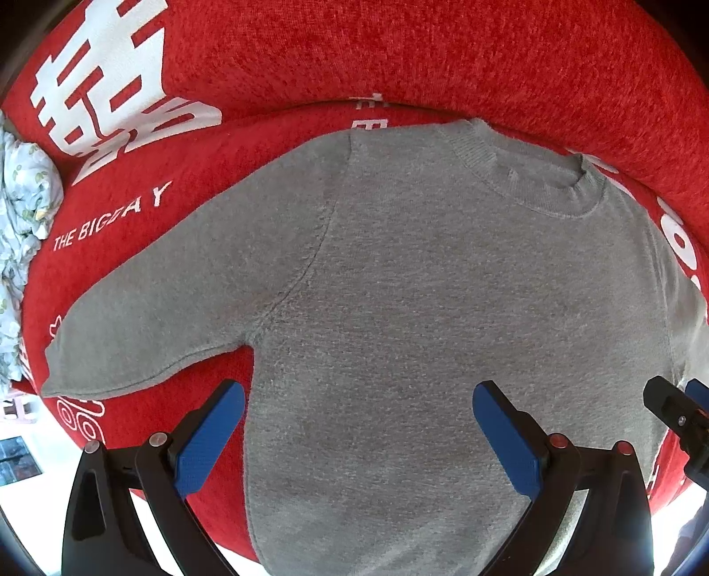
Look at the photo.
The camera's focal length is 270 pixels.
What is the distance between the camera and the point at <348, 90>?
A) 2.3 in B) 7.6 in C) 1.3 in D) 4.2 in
B)
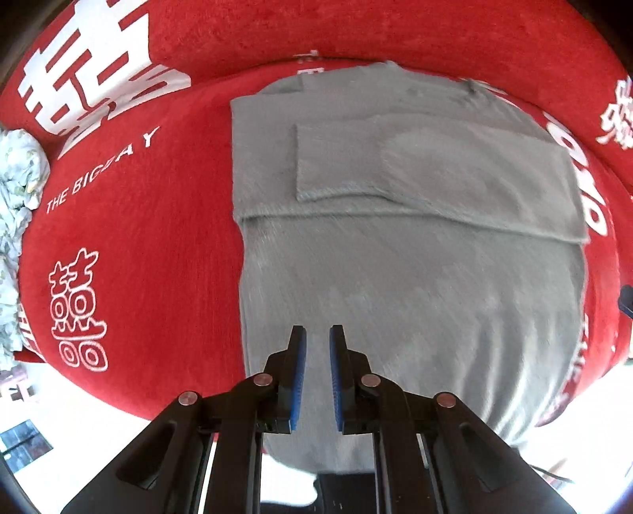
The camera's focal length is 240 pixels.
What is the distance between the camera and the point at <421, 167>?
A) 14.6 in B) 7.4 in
B)
